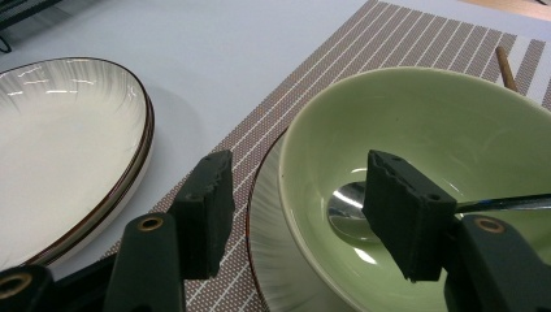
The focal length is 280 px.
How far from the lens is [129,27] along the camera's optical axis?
1.082ft

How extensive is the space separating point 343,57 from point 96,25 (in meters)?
0.297

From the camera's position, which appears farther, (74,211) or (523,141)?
(74,211)

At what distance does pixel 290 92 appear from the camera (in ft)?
0.801

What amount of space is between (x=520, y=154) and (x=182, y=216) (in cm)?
14.7

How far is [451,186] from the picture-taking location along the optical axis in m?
0.160

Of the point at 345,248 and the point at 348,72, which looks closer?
the point at 345,248

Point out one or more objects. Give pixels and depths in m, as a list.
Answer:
- green bowl (422,130): 0.159 m
- metal spoon (351,208): 0.155 m
- small plate (267,215): 0.151 m

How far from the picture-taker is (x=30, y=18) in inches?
14.14

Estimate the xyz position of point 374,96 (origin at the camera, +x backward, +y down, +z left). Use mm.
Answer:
(-150, -31, -53)

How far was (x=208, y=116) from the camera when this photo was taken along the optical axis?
0.235 metres

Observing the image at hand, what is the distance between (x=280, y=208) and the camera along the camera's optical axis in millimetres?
156

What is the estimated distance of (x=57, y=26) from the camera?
1.125ft

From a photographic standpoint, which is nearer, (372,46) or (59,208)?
(59,208)

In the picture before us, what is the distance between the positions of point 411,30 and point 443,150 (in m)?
0.184

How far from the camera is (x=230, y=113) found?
0.235 m

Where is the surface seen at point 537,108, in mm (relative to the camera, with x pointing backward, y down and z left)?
(-121, -20, -113)

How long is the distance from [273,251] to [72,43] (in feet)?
1.113
